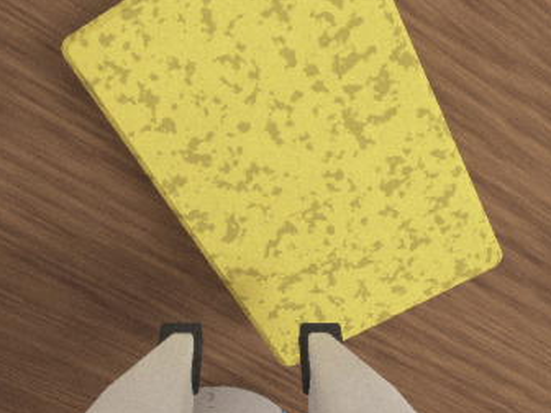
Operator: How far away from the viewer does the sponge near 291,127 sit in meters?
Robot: 0.143 m.
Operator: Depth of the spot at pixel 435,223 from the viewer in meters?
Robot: 0.158 m.
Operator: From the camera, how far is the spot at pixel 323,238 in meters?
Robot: 0.156 m.
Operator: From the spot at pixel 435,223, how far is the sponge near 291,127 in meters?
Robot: 0.049 m.
